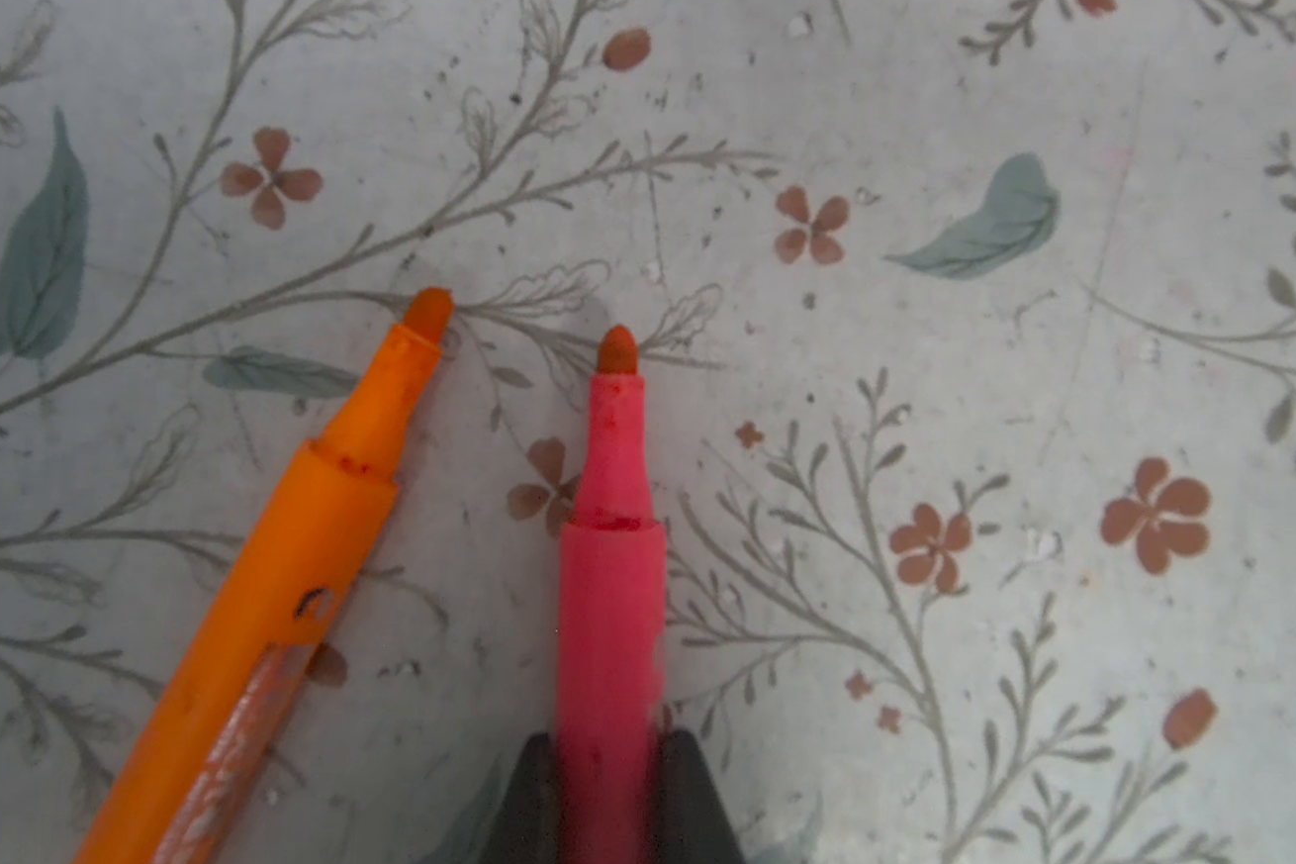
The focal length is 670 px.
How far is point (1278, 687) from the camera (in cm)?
10.2
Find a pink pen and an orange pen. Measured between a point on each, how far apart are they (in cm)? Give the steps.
Pink pen: pixel (613, 566), depth ≈ 8.6 cm
Orange pen: pixel (164, 817), depth ≈ 8.5 cm
Offset in the image plane ≈ 6.5 cm
Depth offset = 8.6 - 8.5 = 0.1 cm
Straight-line distance = sqrt(offset in the image plane^2 + depth offset^2) = sqrt(6.5^2 + 0.1^2) = 6.5 cm
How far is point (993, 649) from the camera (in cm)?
10.1
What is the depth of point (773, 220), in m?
0.10
